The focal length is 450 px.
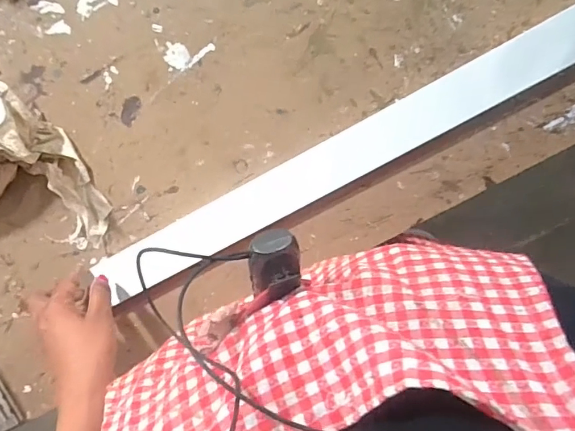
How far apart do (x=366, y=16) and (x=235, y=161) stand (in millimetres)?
206

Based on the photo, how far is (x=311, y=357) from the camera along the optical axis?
0.194 m

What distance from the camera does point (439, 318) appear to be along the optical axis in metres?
0.193

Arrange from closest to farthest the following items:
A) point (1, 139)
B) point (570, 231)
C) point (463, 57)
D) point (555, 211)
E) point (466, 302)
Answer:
point (466, 302)
point (1, 139)
point (463, 57)
point (555, 211)
point (570, 231)

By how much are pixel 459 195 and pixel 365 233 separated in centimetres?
11.1

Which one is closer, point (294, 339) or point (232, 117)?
point (294, 339)

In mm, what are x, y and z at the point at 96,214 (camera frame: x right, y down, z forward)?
(-219, -1, 522)

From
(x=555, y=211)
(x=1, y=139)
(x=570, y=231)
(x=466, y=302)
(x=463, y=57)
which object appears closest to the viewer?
(x=466, y=302)

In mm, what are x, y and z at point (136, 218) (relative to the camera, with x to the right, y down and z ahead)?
(-175, 4, 526)

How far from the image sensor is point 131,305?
531 mm

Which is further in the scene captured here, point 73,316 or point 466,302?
point 73,316

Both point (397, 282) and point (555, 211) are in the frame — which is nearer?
point (397, 282)

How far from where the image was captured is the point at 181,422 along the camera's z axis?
194mm

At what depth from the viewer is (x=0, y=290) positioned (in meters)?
0.557

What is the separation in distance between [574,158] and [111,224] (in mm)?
1298

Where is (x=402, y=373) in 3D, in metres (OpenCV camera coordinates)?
(0.041, 0.057, 0.158)

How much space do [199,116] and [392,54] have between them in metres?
0.219

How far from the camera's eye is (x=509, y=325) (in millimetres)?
187

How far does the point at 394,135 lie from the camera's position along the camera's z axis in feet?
1.563

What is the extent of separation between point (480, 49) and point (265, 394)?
43.6 cm

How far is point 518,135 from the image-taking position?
19.02 inches

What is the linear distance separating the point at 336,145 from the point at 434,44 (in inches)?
5.73

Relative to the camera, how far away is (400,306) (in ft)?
0.663
